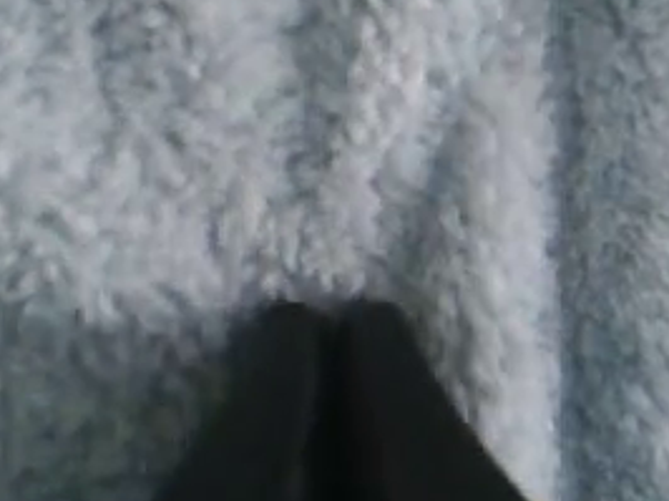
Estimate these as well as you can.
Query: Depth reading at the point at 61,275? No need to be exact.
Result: The estimated depth of the point at 61,275 from the camera is 107 millimetres.
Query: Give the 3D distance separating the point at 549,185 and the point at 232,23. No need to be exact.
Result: As the crow flies, the point at 549,185 to the point at 232,23 is 34 millimetres.
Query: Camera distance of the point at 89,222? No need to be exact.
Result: Relative to the camera, the point at 89,222 sits at a depth of 106 millimetres.
